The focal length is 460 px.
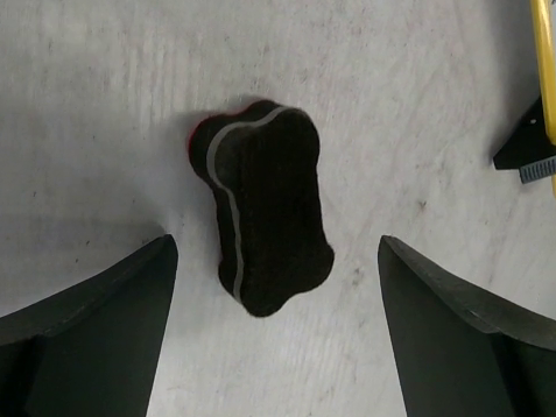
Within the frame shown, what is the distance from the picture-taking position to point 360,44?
17.3 cm

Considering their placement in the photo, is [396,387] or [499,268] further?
[499,268]

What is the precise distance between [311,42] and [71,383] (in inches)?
5.09

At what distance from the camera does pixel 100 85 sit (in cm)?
12.7

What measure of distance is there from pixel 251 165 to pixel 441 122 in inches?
4.74

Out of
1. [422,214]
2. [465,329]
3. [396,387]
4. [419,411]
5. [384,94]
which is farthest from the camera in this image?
[396,387]

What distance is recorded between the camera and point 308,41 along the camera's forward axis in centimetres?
15.9

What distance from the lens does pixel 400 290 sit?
0.126m

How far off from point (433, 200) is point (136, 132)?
155mm

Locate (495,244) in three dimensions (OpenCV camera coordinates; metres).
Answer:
(0.136, 0.022, 0.285)

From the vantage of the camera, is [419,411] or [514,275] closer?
[419,411]

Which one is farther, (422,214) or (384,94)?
(422,214)

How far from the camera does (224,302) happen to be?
0.177 metres

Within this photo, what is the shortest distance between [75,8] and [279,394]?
17.6 cm

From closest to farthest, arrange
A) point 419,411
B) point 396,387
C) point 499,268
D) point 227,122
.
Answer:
point 419,411 < point 227,122 < point 396,387 < point 499,268

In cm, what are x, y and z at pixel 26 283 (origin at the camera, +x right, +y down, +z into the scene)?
(-7.3, 2.2, 13.3)

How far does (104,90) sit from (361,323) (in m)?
0.165

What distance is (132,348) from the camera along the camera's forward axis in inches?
4.41

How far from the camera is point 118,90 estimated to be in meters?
0.129

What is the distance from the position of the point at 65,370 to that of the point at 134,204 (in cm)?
7.2

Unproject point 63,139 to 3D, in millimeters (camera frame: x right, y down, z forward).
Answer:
(-59, -19, 126)

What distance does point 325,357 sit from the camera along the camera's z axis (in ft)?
0.733

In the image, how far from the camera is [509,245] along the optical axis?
11.69 inches
